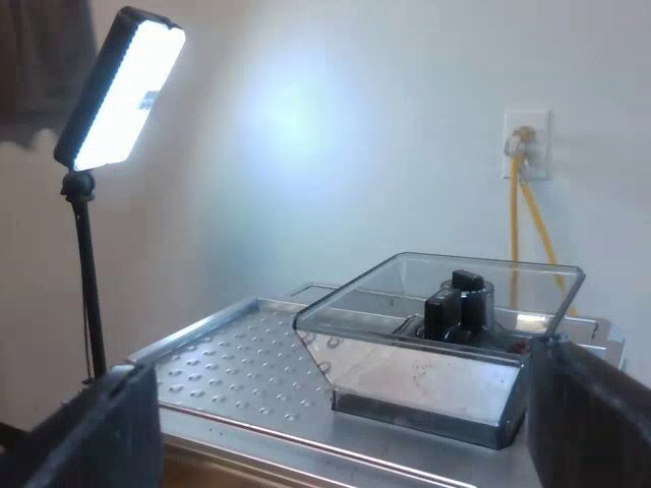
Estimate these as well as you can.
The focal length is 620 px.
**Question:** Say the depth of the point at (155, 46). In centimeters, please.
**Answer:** The point at (155, 46) sits about 117.1 centimeters away.

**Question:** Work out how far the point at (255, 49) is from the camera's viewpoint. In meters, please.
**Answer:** The camera is 1.347 meters from the point at (255, 49).

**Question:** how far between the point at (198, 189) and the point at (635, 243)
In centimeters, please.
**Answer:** Best guess: 95.5 centimeters.

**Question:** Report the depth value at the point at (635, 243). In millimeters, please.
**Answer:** 1069 millimeters from the camera.

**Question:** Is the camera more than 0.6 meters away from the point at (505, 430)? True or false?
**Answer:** false

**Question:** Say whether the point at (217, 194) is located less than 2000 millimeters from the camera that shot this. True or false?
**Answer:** true

